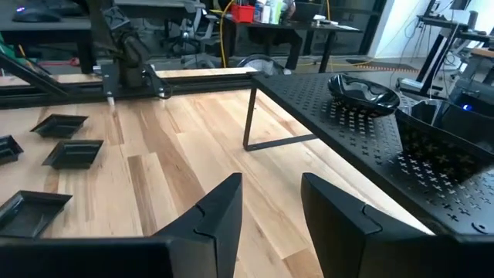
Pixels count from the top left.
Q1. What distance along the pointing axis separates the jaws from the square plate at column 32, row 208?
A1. Around 14.6 cm forward.

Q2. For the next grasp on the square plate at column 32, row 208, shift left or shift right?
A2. From what I can see, left.

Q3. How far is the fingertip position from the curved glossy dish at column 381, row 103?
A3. Distance is 24.5 cm.

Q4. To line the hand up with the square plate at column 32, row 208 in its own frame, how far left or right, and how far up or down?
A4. Move 26.9 cm left and 11.9 cm down.

